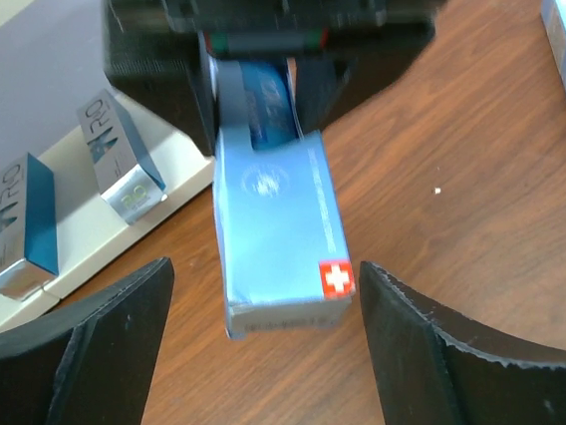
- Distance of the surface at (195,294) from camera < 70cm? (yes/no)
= yes
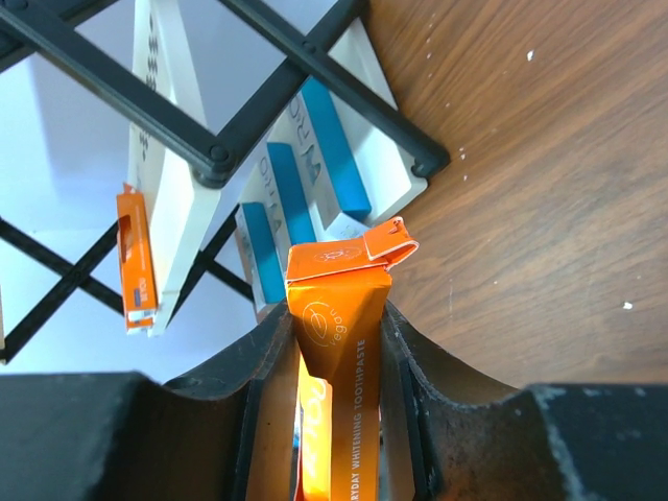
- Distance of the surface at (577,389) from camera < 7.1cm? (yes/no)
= yes
